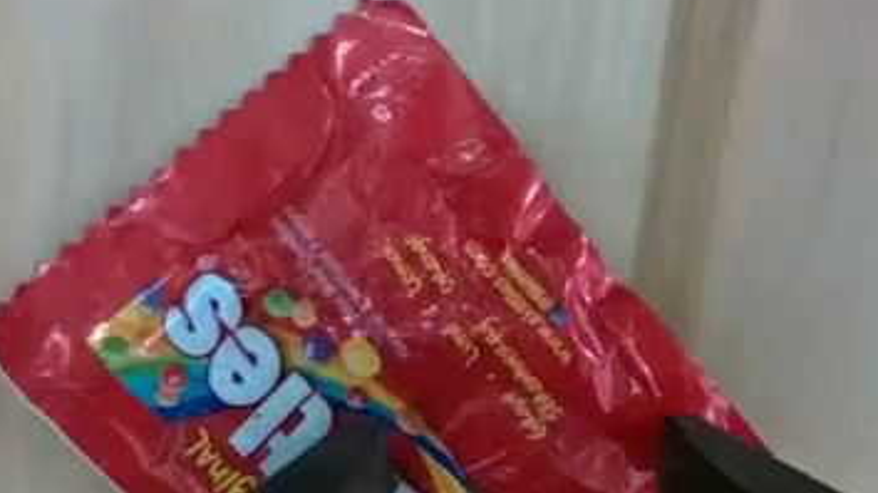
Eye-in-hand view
On the wrist cam picture, the red candy packet seen at (355, 365) is away from where the fingers aim, vertically, by 17 millimeters up.
Lining my fingers up with the red candy packet seen at (355, 365) takes a sideways move of 23 millimeters to the left.
